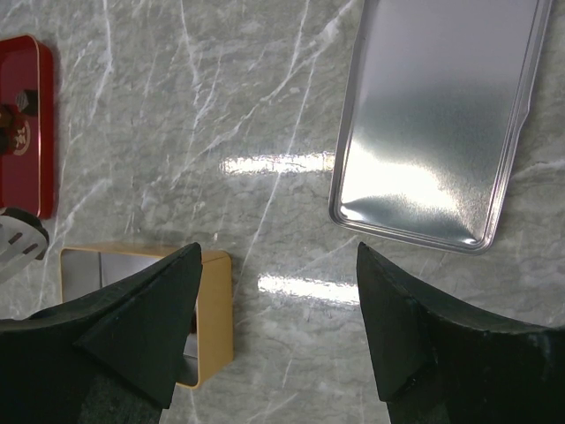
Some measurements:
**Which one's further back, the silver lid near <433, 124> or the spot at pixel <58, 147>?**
spot at pixel <58, 147>

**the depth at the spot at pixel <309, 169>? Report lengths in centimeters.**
29.6

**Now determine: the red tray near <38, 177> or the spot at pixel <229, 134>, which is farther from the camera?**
red tray near <38, 177>

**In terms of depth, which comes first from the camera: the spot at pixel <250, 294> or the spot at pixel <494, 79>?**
spot at pixel <494, 79>

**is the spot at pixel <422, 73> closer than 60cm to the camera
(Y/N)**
Y

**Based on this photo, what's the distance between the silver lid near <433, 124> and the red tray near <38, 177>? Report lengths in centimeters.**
48.5

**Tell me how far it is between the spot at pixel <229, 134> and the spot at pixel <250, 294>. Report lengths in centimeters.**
15.2

